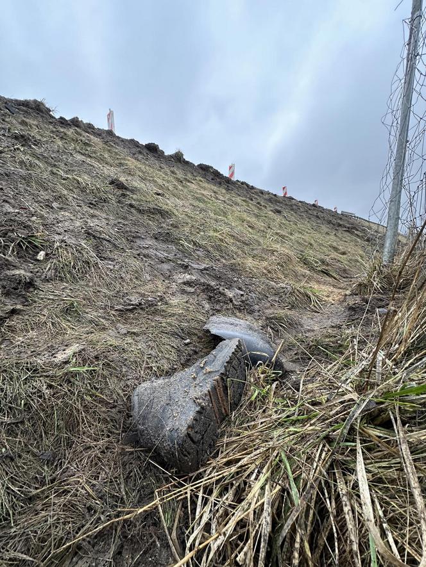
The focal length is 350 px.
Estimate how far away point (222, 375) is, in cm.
100.0
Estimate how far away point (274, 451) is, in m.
0.774
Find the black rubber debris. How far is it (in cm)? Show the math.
Pixel: (189, 408)
Edge pixels: (152, 453), (242, 345)
Span in the image = √((242 - 152)² + (453 - 345)²) = 141 px
Real span ≈ 38.0 cm
Distance = focal length · real span / span in the image = 350 · 38.0 / 141 = 94.3 cm
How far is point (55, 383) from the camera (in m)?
0.987
